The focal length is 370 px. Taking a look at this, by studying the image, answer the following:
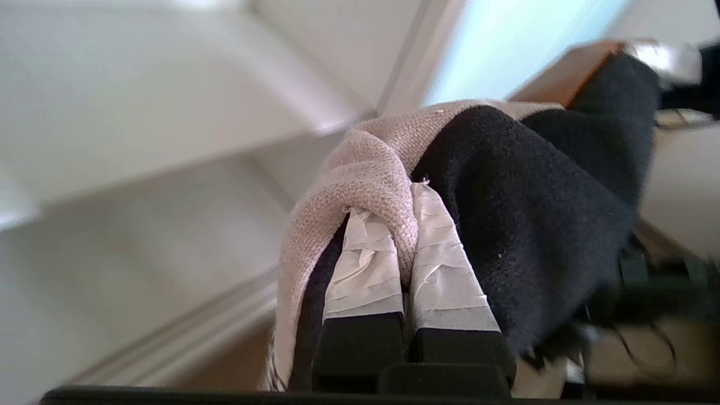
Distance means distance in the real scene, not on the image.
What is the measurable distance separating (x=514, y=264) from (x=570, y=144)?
8.3cm

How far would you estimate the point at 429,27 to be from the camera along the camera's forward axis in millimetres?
613

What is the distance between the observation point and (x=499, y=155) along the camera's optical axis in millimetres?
166

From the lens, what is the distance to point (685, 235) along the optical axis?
183.5 cm

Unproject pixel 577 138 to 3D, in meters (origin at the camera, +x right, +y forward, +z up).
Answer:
(0.119, 0.199, 0.039)

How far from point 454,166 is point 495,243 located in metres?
0.039

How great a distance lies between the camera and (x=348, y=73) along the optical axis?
2.580 feet

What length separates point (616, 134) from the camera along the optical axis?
20.2cm

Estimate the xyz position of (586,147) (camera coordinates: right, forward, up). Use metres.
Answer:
(0.123, 0.198, 0.034)

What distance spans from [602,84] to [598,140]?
5.4cm

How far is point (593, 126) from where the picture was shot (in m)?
0.202

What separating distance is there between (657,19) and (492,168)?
2195 millimetres

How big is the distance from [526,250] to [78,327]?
0.595m

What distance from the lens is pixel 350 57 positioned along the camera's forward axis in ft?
2.522

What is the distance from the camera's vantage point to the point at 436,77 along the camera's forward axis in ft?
2.195

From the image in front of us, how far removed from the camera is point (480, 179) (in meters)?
0.166

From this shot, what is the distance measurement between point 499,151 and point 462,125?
0.021 meters

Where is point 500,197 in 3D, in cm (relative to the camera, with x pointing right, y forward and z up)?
(6.3, 16.4, 0.5)
